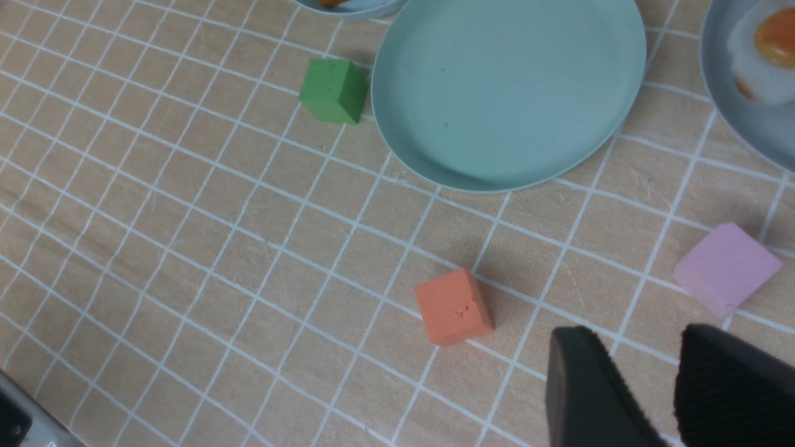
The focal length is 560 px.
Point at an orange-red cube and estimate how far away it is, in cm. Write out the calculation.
Position in the image: (454, 311)
Opposite edges: (423, 318), (482, 298)
Apparent size = √((482 − 423)² + (318 − 298)²) = 62 px
Actual size ≈ 3.7 cm
Distance = focal length × actual size / apparent size = 560 × 3.7 / 62 = 33.4 cm
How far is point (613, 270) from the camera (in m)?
0.339
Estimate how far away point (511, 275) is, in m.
0.359
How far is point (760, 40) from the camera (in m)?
0.333
